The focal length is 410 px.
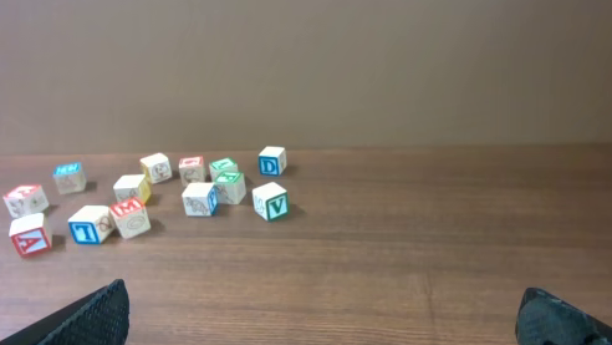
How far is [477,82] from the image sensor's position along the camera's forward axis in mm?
561

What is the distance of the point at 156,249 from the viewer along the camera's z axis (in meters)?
0.432

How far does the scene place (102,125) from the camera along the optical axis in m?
0.654

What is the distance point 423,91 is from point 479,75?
0.080 metres

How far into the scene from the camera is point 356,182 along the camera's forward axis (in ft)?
1.734

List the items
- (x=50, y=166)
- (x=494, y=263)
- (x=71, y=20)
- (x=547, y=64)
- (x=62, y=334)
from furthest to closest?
1. (x=50, y=166)
2. (x=71, y=20)
3. (x=547, y=64)
4. (x=494, y=263)
5. (x=62, y=334)

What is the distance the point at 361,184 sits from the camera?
52.1cm

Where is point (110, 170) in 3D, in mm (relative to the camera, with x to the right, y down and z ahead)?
(-291, -4, 612)

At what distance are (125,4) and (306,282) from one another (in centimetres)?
45.8

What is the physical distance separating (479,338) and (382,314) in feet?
0.245

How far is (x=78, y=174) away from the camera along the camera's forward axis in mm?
553

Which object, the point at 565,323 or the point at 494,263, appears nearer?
the point at 565,323

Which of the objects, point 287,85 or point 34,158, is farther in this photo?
point 34,158

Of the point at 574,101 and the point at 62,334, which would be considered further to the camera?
the point at 574,101

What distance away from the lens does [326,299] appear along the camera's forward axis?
1.151ft

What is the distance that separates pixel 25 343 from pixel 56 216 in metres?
0.509

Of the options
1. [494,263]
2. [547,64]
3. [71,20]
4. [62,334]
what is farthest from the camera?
[71,20]

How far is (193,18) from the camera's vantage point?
1.837 feet

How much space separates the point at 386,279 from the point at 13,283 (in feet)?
1.167

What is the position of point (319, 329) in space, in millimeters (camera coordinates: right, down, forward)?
(11, 124, 323)

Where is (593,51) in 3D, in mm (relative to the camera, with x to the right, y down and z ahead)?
(392, -164, 522)

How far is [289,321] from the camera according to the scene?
332 millimetres

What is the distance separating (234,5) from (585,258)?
0.506m
